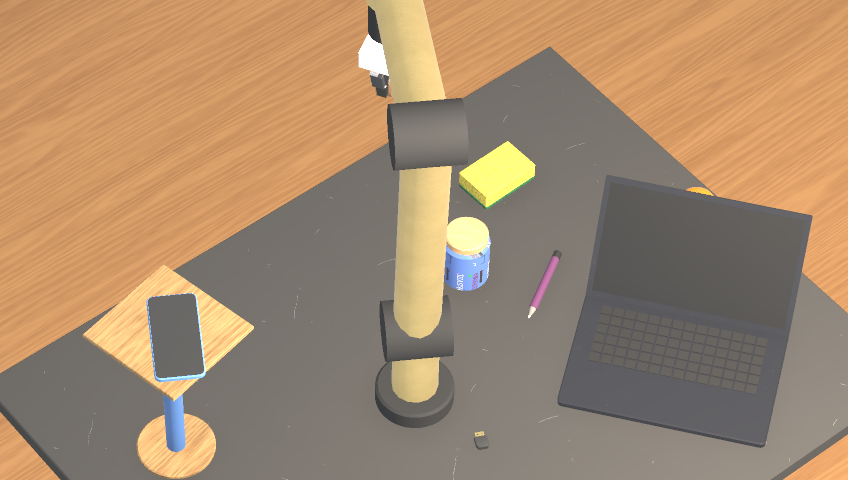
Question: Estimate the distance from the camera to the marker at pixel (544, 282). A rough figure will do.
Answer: Estimated at 5.0 m.

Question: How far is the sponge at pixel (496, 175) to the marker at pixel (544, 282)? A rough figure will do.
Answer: Approximately 0.2 m.

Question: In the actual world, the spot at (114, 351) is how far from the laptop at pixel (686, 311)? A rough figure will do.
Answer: Straight line: 1.0 m.

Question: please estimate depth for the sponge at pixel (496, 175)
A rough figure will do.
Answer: 5.1 m from the camera.

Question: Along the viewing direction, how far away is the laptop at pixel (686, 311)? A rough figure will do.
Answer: It's roughly 5.0 m from the lens.

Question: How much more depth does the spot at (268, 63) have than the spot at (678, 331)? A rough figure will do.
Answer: The gap is 1.4 m.

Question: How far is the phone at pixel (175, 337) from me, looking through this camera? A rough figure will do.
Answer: The phone at pixel (175, 337) sits about 4.6 m away.

